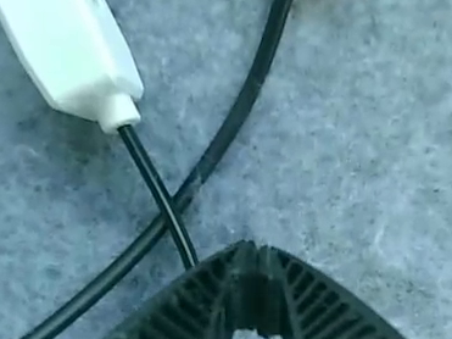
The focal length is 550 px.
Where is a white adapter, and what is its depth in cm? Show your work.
Position in the image: (56, 17)
Edges: (13, 47), (105, 1)
Span in pixels = √((105 - 13)² + (47 - 1)²) = 103 px
Actual span ≈ 2.7 cm
Depth = focal length · actual span / span in pixels = 550 · 2.7 / 103 = 14.4 cm
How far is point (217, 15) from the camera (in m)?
0.162
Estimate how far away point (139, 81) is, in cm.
15.1
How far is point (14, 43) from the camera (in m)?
0.132
